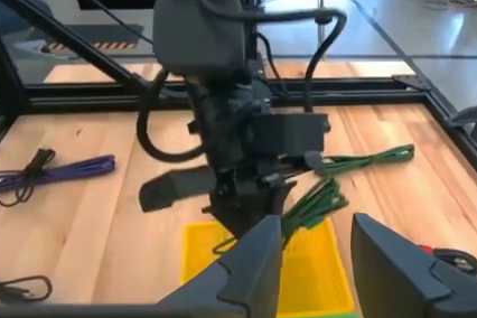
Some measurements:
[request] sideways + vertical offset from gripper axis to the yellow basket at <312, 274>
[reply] right by 0.8 inches, then down by 7.7 inches
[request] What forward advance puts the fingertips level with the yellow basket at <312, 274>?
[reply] 9.3 inches
